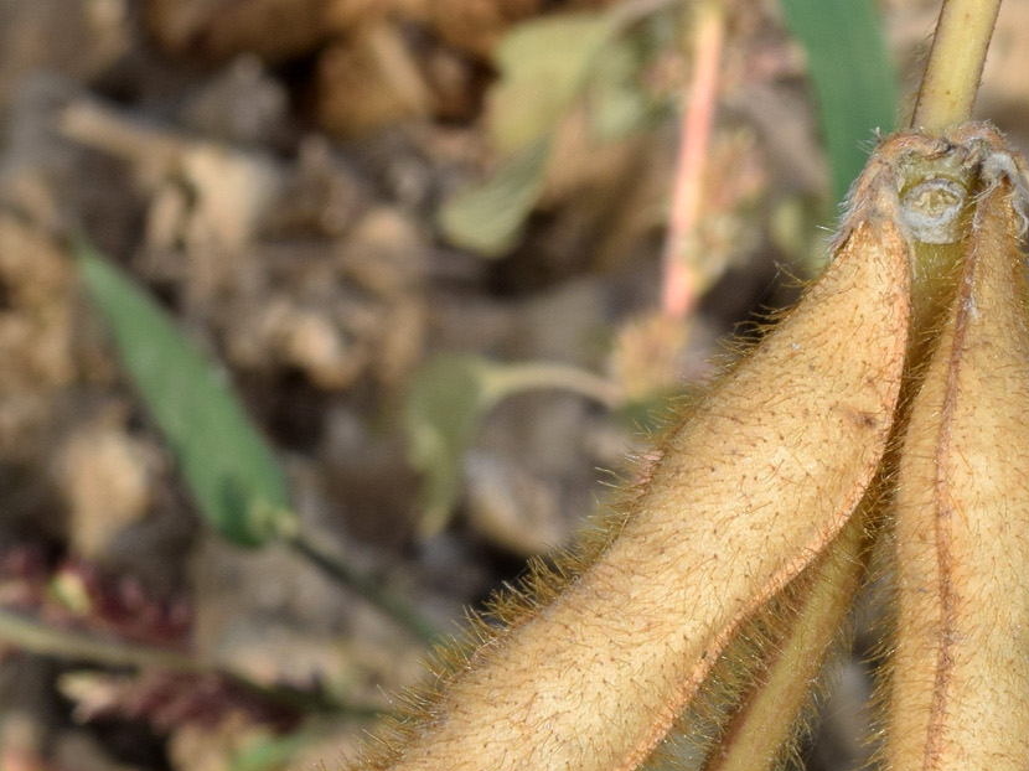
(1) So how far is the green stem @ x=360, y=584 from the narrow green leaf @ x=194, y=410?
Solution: 0.02 m.
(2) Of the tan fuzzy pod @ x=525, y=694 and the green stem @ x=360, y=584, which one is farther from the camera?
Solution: The green stem.
